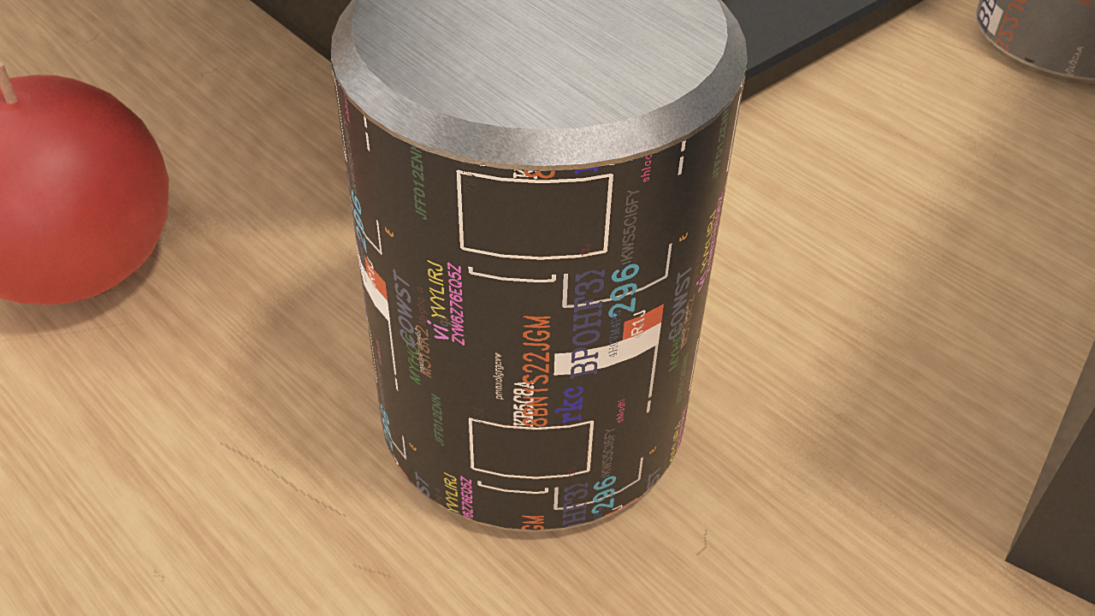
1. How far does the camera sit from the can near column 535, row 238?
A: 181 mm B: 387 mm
A: 181 mm
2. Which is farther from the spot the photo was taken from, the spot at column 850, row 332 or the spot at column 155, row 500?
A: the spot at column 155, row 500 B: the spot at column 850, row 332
B: the spot at column 850, row 332
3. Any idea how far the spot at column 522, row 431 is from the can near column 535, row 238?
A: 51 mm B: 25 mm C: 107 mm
A: 51 mm
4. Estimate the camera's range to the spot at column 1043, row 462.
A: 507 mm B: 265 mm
B: 265 mm
